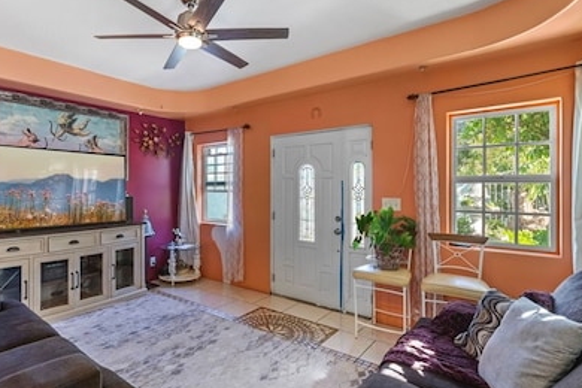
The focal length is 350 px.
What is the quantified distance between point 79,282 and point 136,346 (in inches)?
51.6

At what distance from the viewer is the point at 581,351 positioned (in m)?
1.51

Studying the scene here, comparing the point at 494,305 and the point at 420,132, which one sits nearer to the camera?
the point at 494,305

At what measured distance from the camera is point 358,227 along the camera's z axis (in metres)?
3.55

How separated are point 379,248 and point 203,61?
2.58 m

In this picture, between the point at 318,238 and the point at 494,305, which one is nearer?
the point at 494,305

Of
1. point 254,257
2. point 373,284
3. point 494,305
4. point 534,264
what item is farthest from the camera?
point 254,257

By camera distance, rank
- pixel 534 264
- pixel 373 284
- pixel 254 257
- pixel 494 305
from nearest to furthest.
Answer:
pixel 494 305
pixel 534 264
pixel 373 284
pixel 254 257

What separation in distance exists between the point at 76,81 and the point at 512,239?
4.51 metres

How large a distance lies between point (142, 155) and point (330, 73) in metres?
2.79

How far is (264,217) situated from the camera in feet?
15.1

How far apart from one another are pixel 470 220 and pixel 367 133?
4.08 ft

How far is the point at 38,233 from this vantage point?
130 inches

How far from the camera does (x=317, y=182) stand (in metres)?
4.19

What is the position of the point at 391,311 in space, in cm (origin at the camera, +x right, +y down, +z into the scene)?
(95, 116, 372)

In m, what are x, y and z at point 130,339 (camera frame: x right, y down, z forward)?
(-1.47, 1.32, 2.98)

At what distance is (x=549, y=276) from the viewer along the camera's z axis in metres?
3.15

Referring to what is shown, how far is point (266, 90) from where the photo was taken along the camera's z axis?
4100 mm

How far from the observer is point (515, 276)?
325 cm

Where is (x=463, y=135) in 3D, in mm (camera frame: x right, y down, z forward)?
(1521, -546, 3507)

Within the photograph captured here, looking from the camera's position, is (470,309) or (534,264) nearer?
(470,309)

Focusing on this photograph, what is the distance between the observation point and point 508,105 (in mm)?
3250

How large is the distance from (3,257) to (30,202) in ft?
2.29
